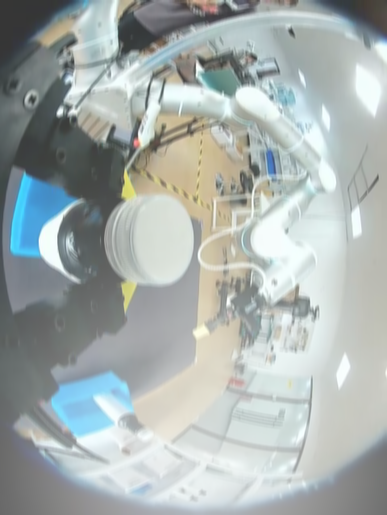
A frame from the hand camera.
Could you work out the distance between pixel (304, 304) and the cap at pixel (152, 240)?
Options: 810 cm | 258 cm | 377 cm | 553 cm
258 cm
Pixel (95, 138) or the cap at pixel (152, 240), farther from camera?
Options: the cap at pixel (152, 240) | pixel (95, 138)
pixel (95, 138)
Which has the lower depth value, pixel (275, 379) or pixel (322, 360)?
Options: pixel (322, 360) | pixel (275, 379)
pixel (322, 360)
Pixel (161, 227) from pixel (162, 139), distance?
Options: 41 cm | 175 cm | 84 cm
175 cm
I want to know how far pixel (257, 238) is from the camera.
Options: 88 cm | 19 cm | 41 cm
41 cm
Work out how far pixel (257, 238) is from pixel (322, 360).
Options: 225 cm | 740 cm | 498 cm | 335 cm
498 cm
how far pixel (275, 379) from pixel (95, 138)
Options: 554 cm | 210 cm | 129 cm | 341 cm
554 cm
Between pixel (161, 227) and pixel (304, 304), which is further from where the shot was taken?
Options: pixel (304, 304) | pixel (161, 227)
pixel (304, 304)
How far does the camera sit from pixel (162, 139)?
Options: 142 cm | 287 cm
142 cm
